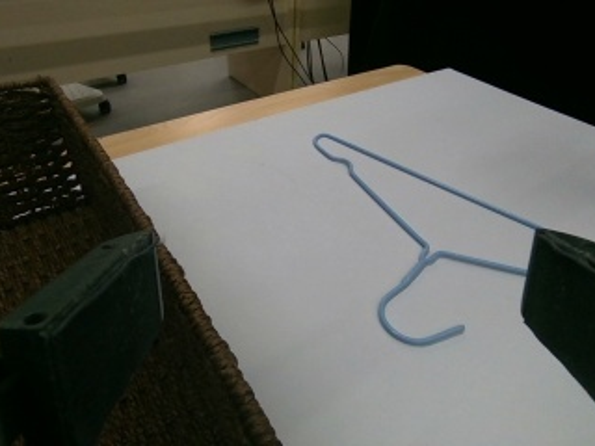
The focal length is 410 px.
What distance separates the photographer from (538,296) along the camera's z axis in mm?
87

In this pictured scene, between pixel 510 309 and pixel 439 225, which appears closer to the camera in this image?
pixel 510 309

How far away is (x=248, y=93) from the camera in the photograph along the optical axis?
197.3 centimetres

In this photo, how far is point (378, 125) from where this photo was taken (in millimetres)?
527

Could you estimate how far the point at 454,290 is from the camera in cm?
31.8

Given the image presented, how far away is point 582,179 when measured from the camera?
44.6 centimetres

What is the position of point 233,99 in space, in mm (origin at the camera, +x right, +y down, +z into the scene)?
(-304, -587, 1916)

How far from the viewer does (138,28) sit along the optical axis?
1.333 metres

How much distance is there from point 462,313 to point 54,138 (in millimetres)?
355

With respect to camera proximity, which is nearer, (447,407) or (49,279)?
(447,407)

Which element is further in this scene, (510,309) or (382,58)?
(382,58)

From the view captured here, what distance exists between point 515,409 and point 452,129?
374 millimetres

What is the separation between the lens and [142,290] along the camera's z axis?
85mm

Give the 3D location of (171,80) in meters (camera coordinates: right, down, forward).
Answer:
(-0.644, -0.731, 2.071)

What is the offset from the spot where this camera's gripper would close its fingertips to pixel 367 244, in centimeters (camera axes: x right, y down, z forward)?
(5.1, 1.1, 24.1)

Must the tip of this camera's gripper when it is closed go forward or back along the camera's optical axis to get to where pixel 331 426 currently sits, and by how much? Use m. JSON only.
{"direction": "forward", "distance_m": 0.121}

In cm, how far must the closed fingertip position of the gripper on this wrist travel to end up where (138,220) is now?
10.9

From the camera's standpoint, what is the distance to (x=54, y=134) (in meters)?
0.333

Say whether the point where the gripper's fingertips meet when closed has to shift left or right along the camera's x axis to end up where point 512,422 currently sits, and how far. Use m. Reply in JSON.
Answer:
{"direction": "right", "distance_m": 0.119}

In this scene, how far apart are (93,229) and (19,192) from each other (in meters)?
0.068

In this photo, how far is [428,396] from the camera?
9.86 inches

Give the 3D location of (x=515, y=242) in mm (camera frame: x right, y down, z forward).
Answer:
(198, 18, 363)

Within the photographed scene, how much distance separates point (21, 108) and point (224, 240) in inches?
7.33

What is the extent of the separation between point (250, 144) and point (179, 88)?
1706 millimetres

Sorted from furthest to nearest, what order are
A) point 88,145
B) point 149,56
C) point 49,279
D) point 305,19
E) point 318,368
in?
point 305,19 → point 149,56 → point 49,279 → point 318,368 → point 88,145

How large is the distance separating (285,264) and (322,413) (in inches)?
4.87

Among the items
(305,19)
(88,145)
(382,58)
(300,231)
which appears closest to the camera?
(88,145)
